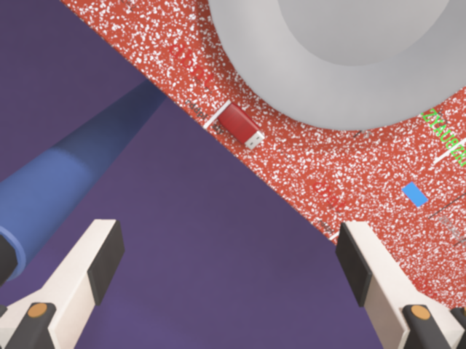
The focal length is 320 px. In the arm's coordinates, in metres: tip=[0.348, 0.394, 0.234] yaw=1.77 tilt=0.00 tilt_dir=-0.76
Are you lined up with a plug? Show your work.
Plug: at (240, 126)
Spot straight below the gripper: (231, 123)
Error right in the image ≈ 0.009 m
Error up in the image ≈ -0.003 m
Image right, in the arm's axes = (cos(yaw), sin(yaw)) = (cos(1.77), sin(1.77)) = (-0.198, 0.980)
Image up, in the arm's axes = (-sin(yaw), cos(yaw)) = (-0.980, -0.198)
Move = error right × image right + error up × image up = 0.009 × (-0.198, 0.980) + (-0.003) × (-0.980, -0.198) = (0.001, 0.009) m
Goal = tip + move = (0.348, 0.394) + (0.001, 0.009) = (0.349, 0.403) m
Length of the move = √(0.001² + 0.009²) = 0.009 m
Lined up (within 0.02 m)? 0.009 < 0.02, so yes
